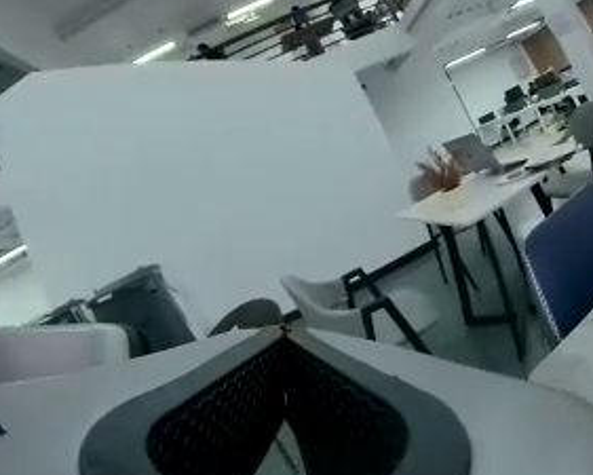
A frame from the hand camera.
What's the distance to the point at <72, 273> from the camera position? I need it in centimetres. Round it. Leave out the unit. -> 279
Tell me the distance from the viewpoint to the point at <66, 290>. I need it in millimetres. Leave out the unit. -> 2803
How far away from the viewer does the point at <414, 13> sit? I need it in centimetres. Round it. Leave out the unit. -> 376
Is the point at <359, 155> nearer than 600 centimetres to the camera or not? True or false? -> true
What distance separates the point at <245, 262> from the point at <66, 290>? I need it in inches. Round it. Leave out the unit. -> 73
